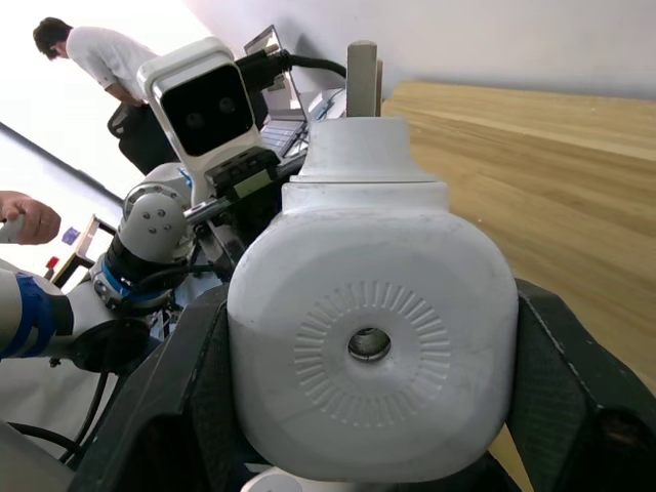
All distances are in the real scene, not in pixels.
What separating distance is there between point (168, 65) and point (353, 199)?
0.477ft

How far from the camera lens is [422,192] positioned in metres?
0.08

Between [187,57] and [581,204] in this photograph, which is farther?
[581,204]

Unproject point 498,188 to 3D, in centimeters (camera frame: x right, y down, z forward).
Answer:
(16.8, -5.6, 39.4)

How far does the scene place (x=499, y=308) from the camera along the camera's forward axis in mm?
74

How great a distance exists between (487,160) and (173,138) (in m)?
0.34

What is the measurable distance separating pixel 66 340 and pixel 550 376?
372 mm

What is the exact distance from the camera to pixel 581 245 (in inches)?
11.83

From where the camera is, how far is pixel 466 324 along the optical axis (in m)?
0.07

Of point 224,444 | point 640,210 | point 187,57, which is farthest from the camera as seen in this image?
point 640,210

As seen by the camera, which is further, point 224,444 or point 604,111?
point 604,111

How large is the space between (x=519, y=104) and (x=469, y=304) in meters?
0.44

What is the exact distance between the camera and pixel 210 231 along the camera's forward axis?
209mm

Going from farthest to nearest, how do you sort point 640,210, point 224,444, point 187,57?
point 640,210
point 187,57
point 224,444

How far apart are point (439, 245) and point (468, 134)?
0.44 meters

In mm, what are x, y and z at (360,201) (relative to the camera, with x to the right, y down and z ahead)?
(6, -8, 77)

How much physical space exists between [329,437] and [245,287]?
0.110 feet

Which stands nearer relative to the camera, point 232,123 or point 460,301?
point 460,301

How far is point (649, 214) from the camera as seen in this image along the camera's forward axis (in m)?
0.28

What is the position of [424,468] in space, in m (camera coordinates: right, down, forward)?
(0.019, 0.044, 0.078)

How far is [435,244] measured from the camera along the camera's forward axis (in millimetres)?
73

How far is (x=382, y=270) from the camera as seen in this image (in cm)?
7.3

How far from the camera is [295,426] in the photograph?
0.254 feet
